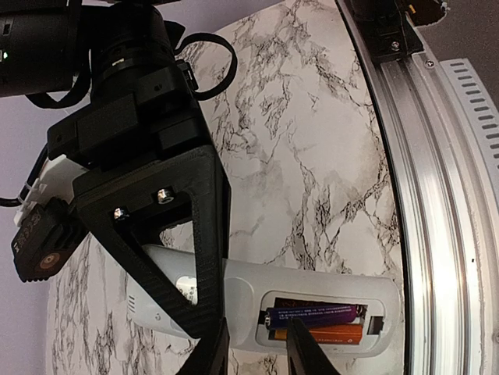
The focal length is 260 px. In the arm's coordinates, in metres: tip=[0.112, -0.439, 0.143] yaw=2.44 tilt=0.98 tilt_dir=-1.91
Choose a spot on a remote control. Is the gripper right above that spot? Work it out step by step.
Remote control: pixel (242, 294)
Spot straight below the gripper: (272, 328)
Offset right in the picture ≈ -0.012 m
Offset up in the picture ≈ 0.015 m
Picture right, in the arm's axes = (cos(yaw), sin(yaw)) = (cos(2.44), sin(2.44)) = (-0.764, 0.645)
Picture up, in the arm's axes = (-sin(yaw), cos(yaw)) = (-0.645, -0.764)
Move = offset right * picture right + offset up * picture up = -0.012 * (-0.764, 0.645) + 0.015 * (-0.645, -0.764) = (-0.001, -0.019) m
New position = tip + move = (0.112, -0.439) + (-0.001, -0.019) = (0.111, -0.458) m
Length of the move = sqrt((-0.001)^2 + (-0.019)^2) = 0.019 m
Lined up (within 0.02 m)? 0.019 < 0.02, so yes
